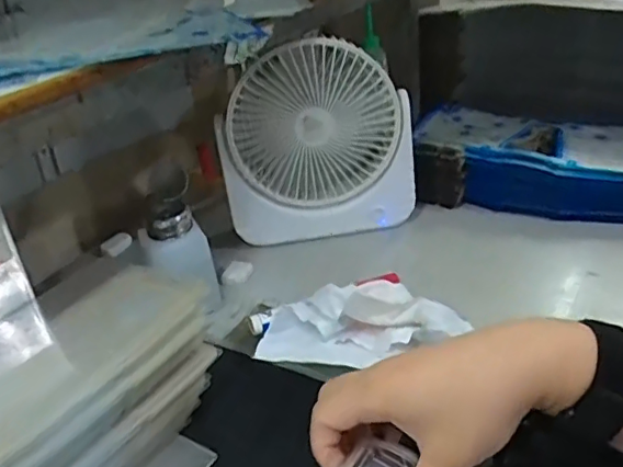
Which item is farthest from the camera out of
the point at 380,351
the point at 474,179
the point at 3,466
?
the point at 474,179

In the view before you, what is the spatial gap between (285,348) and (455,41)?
1.525 feet

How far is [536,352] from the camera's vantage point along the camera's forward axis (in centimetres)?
33.2

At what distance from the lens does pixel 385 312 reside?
19.93 inches

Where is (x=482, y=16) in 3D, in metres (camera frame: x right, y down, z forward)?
(0.202, -0.256, 0.728)

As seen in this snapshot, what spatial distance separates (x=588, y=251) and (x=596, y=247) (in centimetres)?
1.2

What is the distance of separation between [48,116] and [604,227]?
52.3 cm

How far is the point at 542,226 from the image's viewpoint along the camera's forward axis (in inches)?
24.85

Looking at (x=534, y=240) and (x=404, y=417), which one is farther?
(x=534, y=240)

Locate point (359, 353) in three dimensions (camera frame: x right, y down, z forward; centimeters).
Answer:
(3.8, 9.5, 48.7)

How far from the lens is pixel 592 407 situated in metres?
0.318

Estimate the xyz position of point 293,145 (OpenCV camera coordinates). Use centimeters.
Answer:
(-1.8, -8.8, 61.0)

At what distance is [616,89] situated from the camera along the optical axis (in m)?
0.706

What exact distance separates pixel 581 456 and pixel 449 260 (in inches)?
11.44

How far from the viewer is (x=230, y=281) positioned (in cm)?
59.9

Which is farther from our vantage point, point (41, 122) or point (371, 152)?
point (371, 152)

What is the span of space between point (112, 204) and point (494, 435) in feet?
1.974

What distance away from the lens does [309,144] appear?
2.003ft

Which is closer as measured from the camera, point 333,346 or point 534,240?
point 333,346

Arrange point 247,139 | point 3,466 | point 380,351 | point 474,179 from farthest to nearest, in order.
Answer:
point 474,179, point 247,139, point 380,351, point 3,466

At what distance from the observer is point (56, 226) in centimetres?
70.0

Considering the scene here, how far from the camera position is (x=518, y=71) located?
2.533 ft

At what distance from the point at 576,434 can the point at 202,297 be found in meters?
0.252
